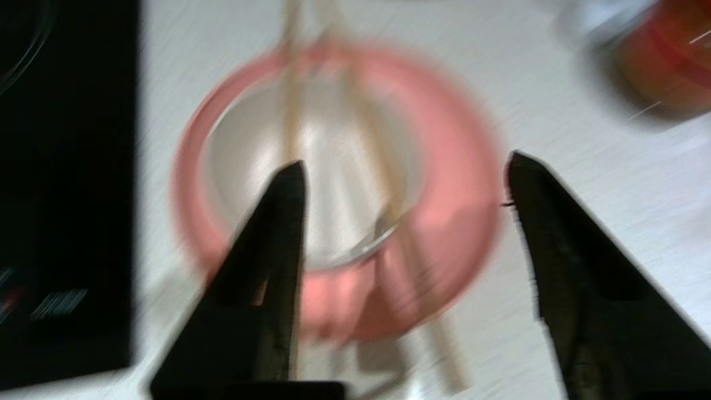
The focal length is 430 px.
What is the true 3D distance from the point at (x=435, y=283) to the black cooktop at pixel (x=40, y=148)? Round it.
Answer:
0.25m.
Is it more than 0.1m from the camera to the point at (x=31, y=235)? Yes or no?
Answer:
Yes.
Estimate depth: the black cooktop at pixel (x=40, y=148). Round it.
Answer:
0.27m.
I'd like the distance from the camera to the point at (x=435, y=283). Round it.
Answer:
0.25m.
